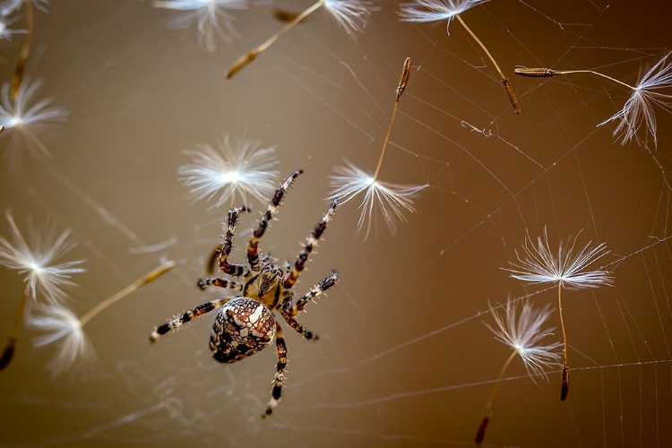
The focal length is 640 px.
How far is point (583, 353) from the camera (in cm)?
6.2
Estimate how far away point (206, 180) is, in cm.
6.1
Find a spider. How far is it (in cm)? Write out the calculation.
Pixel: (257, 297)
Edge pixels: (230, 361), (302, 171)
Span in the image = sqrt((302 - 230)^2 + (361 - 171)^2) = 203 px
Actual span ≈ 1.9 cm
Distance = focal length * actual span / span in the image = 640 * 1.9 / 203 = 6.0 cm
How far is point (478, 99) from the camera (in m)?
0.063
